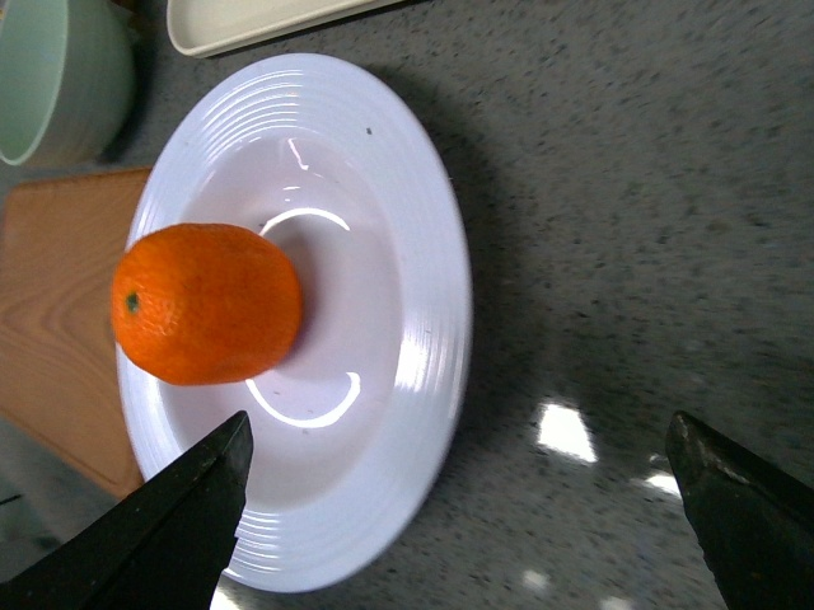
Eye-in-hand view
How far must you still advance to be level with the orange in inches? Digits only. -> 3.6
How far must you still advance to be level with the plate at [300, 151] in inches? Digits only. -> 6.0
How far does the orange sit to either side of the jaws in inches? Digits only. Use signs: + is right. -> -3.3
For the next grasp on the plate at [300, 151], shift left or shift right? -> left
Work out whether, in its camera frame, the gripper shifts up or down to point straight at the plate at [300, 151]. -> up
